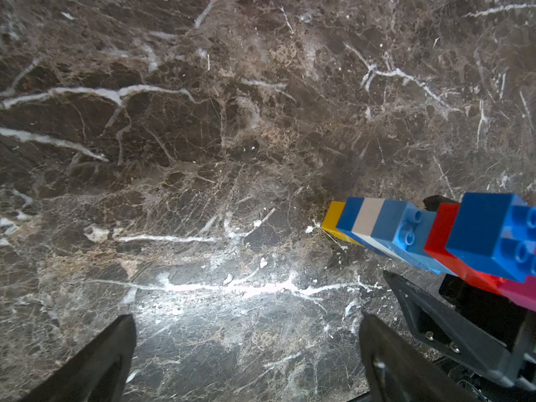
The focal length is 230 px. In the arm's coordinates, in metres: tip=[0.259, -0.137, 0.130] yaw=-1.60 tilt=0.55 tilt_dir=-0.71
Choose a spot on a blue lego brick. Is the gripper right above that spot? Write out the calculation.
Blue lego brick: pixel (498, 230)
Spot straight below the gripper: (200, 253)
Offset right in the picture ≈ 0.114 m
Offset up in the picture ≈ 0.037 m
Picture right, in the arm's axes = (cos(yaw), sin(yaw)) = (cos(-1.60), sin(-1.60)) = (-0.029, -1.000)
Picture up, in the arm's axes = (-sin(yaw), cos(yaw)) = (1.000, -0.029)
Move = offset right × picture right + offset up × picture up = 0.114 × (-0.029, -1.000) + 0.037 × (1.000, -0.029) = (0.034, -0.115) m
New position = tip + move = (0.259, -0.137) + (0.034, -0.115) = (0.293, -0.252) m
Distance to move = √(0.034² + (-0.115)²) = 0.120 m
Lined up (within 0.02 m)? 0.120 ≥ 0.02, so no
